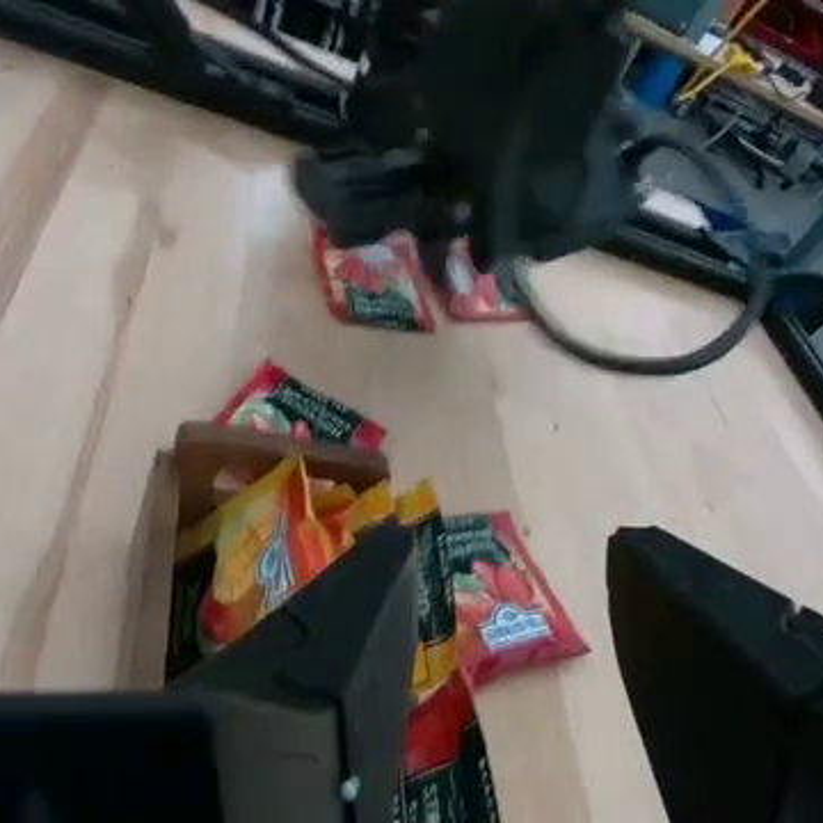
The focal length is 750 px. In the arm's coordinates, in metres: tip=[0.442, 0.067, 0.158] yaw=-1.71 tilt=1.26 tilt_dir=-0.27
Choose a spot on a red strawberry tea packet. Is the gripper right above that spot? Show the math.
Red strawberry tea packet: pixel (515, 627)
Going straight down, the gripper lands: below the picture
Offset right in the picture ≈ 0.081 m
Offset up in the picture ≈ 0.100 m
Picture right, in the arm's axes = (cos(yaw), sin(yaw)) = (cos(-1.71), sin(-1.71)) = (-0.139, -0.990)
Picture up, in the arm's axes = (-sin(yaw), cos(yaw)) = (0.990, -0.139)
Move = offset right · picture right + offset up · picture up = 0.081 · (-0.139, -0.990) + 0.100 · (0.990, -0.139) = (0.088, -0.094) m
New position = tip + move = (0.442, 0.067) + (0.088, -0.094) = (0.530, -0.027) m
Length of the move = √(0.088² + (-0.094)²) = 0.129 m
Lined up (within 0.02 m)? 0.129 ≥ 0.02, so no
